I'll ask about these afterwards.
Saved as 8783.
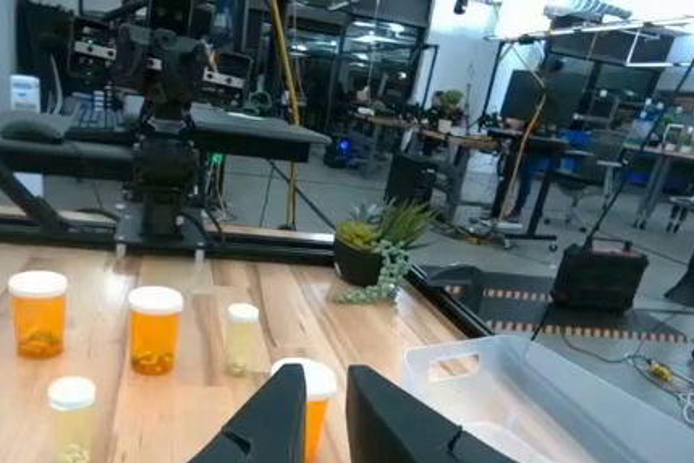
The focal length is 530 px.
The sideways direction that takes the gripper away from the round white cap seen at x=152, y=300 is right.
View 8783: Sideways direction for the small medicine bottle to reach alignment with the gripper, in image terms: right.
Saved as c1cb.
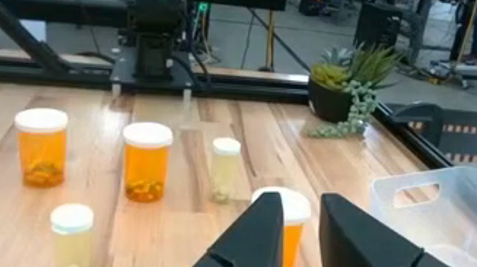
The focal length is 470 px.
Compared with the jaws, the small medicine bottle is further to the left in the image.
